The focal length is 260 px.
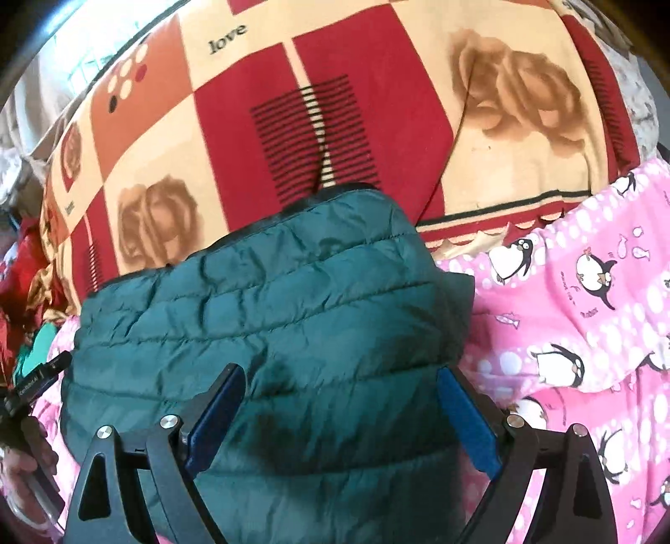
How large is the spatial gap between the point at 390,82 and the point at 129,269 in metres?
0.447

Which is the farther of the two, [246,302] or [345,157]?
[345,157]

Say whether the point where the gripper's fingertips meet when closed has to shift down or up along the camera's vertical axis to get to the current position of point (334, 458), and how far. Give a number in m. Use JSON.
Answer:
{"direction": "down", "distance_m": 0.040}

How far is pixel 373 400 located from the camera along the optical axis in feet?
0.386

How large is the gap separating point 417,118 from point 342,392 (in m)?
0.247

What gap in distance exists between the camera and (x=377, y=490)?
9.2 centimetres

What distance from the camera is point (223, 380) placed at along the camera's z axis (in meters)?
0.097

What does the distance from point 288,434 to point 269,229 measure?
14.9 cm

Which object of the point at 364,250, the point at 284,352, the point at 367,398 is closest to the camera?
the point at 367,398

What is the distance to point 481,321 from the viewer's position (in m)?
0.199

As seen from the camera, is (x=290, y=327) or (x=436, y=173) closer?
(x=290, y=327)

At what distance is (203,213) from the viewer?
0.881ft

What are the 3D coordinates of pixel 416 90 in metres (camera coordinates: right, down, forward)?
(0.079, -0.206, 0.187)

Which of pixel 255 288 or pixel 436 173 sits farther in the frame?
pixel 436 173

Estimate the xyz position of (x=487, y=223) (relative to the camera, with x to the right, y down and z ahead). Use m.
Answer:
(0.150, -0.073, 0.219)

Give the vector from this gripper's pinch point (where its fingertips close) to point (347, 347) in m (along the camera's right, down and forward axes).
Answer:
(0.004, -0.010, 0.005)

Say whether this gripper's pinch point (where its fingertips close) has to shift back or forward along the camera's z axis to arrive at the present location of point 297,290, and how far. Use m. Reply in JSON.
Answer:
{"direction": "forward", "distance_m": 0.035}

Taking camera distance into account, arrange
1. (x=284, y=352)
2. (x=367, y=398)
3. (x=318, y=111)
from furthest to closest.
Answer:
1. (x=318, y=111)
2. (x=284, y=352)
3. (x=367, y=398)

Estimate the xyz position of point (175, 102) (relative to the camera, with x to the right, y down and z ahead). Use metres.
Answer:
(-0.210, -0.251, 0.212)

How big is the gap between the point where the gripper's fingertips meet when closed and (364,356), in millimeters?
14

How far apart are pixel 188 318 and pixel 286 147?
7.42 inches

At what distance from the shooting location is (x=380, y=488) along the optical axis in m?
0.092

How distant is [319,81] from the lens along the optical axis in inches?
7.76

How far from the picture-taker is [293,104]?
210mm

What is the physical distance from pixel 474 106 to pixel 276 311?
284mm

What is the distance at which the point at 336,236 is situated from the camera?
0.574 feet

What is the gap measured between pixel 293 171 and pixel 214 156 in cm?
10.4
